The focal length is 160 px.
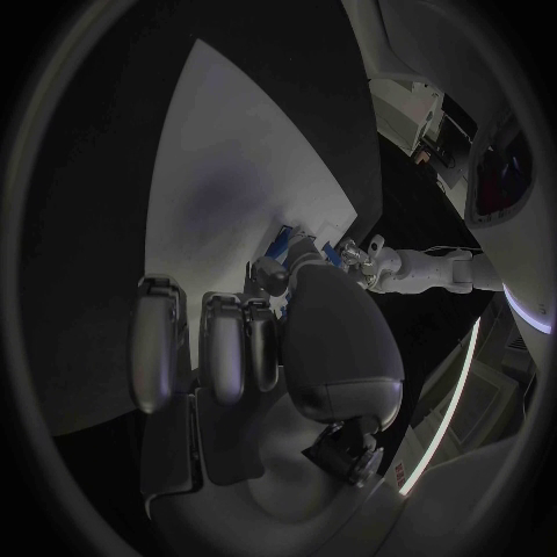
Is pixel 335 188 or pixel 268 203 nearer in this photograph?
pixel 268 203

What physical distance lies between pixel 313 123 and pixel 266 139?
48mm

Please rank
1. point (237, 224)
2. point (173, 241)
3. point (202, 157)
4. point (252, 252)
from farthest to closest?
point (252, 252)
point (237, 224)
point (173, 241)
point (202, 157)

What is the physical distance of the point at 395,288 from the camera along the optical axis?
35.0 centimetres

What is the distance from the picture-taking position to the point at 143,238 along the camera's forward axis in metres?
0.079

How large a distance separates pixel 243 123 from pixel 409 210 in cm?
138.5

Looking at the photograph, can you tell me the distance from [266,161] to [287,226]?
75 millimetres

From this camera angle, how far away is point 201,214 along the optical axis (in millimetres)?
100

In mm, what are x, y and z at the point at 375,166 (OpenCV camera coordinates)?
(190, -169, 230)

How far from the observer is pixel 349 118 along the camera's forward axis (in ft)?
0.393

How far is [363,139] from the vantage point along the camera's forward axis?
0.157 m

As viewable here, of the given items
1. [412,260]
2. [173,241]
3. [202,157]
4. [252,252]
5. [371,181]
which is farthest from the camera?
[412,260]

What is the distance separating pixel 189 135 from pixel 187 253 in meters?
0.072

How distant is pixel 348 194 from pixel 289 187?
5.96 inches

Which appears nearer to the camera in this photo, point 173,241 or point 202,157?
point 202,157

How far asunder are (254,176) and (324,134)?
77mm

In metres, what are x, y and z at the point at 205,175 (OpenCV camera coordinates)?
(-0.043, -0.051, 0.084)

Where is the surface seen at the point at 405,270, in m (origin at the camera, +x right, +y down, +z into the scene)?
(0.354, -0.015, 0.335)

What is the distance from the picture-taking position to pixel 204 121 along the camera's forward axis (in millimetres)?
62

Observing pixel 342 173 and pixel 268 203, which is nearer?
pixel 268 203

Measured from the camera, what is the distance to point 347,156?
16.1 centimetres

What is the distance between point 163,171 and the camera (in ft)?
0.211

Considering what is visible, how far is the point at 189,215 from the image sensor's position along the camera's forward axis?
0.308ft
